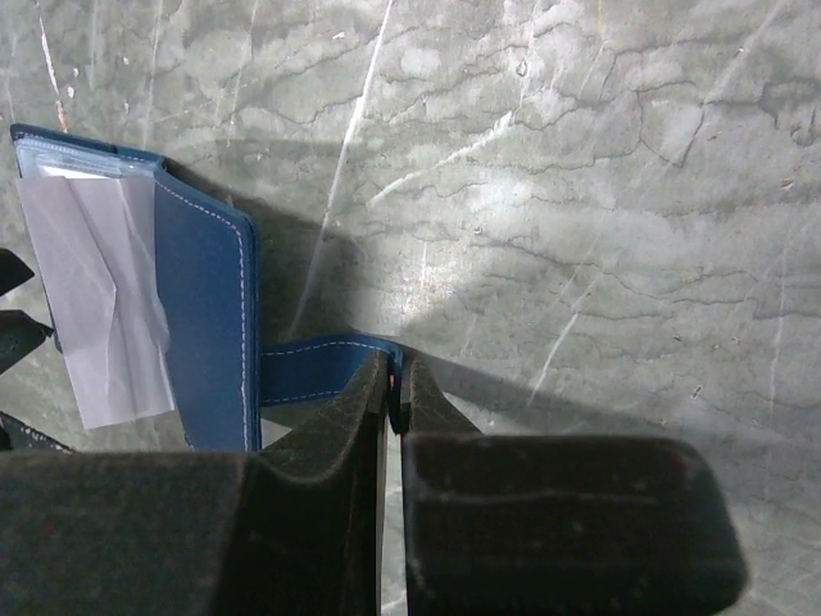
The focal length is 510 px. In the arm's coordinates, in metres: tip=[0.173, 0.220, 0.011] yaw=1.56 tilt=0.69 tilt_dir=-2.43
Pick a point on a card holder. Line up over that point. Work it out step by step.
Card holder: at (223, 375)
Going straight down, the gripper lands at: (415, 356)
Error right in the image ≈ -0.045 m
Error up in the image ≈ -0.002 m
Image right, in the arm's axes = (cos(yaw), sin(yaw)) = (cos(1.56), sin(1.56)) = (0.011, 1.000)
Image up, in the arm's axes = (-sin(yaw), cos(yaw)) = (-1.000, 0.011)
Move = error right * image right + error up * image up = -0.045 * (0.011, 1.000) + (-0.002) * (-1.000, 0.011) = (0.002, -0.045) m
New position = tip + move = (0.173, 0.220) + (0.002, -0.045) = (0.175, 0.175) m
Distance to move = sqrt(0.002^2 + (-0.045)^2) = 0.045 m
Lined up before moving (within 0.02 m)? 0.045 >= 0.02, so no
